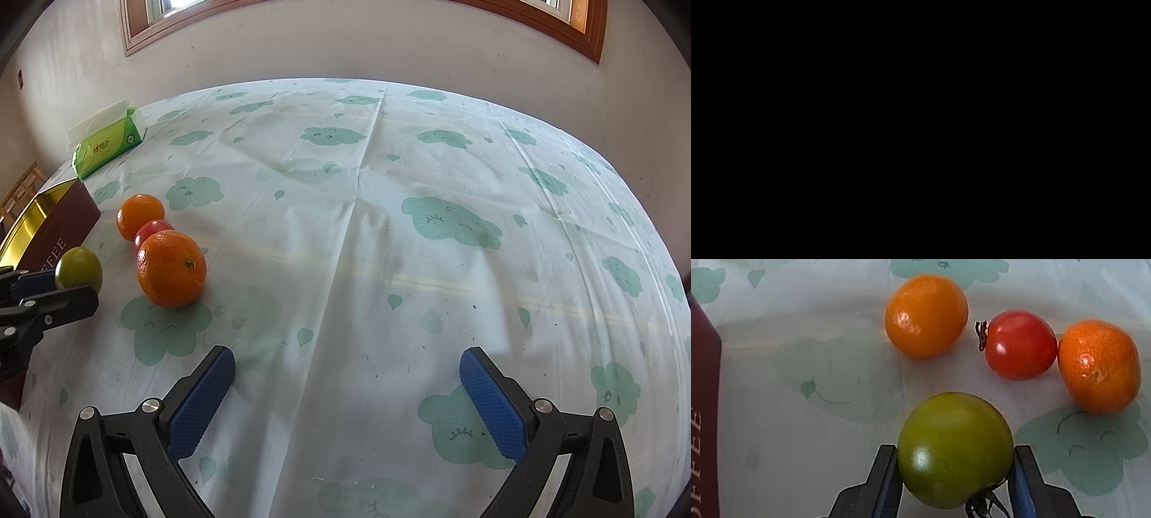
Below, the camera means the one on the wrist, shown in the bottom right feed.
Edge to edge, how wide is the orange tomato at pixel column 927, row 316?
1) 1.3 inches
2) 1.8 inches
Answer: 1) 1.3 inches
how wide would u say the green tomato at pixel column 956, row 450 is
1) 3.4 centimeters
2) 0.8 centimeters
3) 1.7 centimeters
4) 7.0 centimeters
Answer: 1) 3.4 centimeters
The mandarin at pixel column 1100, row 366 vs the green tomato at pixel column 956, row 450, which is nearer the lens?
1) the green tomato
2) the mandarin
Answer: 1) the green tomato
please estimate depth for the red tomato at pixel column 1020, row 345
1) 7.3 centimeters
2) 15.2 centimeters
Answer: 2) 15.2 centimeters
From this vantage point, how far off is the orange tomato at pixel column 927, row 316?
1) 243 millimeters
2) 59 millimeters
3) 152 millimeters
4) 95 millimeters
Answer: 3) 152 millimeters
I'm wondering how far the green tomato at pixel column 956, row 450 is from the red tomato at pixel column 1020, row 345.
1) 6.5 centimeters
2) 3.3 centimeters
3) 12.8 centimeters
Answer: 1) 6.5 centimeters
